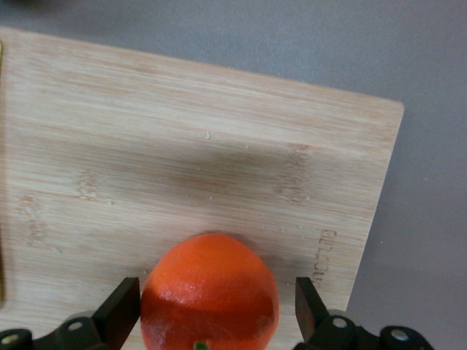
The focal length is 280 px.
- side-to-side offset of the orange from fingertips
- left: 0.2 cm
